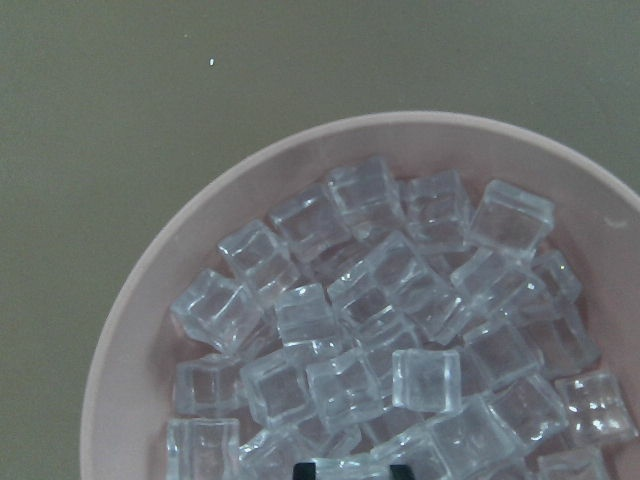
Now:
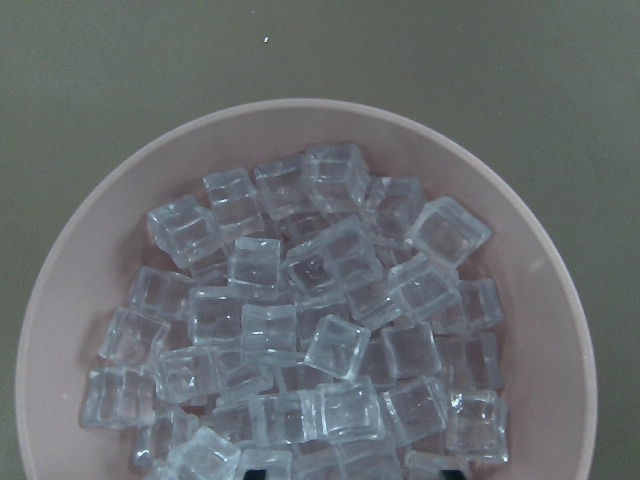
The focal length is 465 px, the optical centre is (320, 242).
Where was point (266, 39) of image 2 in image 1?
[212, 61]
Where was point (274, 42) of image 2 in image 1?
[225, 64]
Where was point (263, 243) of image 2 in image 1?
[301, 292]
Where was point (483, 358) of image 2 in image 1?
[571, 331]
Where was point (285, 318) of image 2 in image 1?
[356, 365]
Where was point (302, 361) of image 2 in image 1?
[389, 405]
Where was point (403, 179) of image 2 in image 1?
[437, 175]
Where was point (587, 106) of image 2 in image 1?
[567, 35]
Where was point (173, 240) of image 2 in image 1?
[211, 328]
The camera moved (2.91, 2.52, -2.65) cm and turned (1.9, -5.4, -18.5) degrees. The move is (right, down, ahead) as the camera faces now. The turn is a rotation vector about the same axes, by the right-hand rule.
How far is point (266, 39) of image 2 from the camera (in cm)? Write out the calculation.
In image 1: (212, 61)
Lens distortion: small
Corrected for the turn = (212, 61) rotated by (-1.9, 5.4, 18.5) degrees = (316, 63)
Disparity in x = 316 − 266 = 50 px
Pixels from centre = 316 − 320 = -4 px
Depth = (focal length × move right − pixels from centre × move ahead) / disparity = (465 × 2.91 − (-4) × (-2.65)) / 50 = (1353.15 − 10.6) / 50 = 1342.55 / 50 = 26.9 cm
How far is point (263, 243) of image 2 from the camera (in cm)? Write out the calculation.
In image 1: (301, 292)
Lens distortion: small
Corrected for the turn = (301, 292) rotated by (-1.9, 5.4, 18.5) degrees = (327, 306)
Disparity in x = 327 − 263 = 64 px
Pixels from centre = 327 − 320 = 7 px
Depth = (focal length × move right − pixels from centre × move ahead) / disparity = (465 × 2.91 − 7 × (-2.65)) / 64 = (1353.15 − (-18.55)) / 64 = 1371.7 / 64 = 21.4 cm
